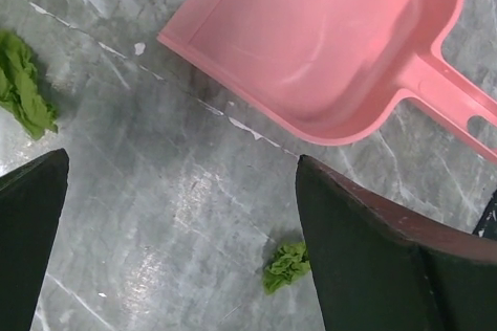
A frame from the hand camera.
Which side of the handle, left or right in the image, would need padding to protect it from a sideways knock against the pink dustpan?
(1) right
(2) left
2
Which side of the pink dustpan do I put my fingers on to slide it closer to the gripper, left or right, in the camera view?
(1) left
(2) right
2
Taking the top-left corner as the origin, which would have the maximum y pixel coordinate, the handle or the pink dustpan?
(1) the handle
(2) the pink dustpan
1
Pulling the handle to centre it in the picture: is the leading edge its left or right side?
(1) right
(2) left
2
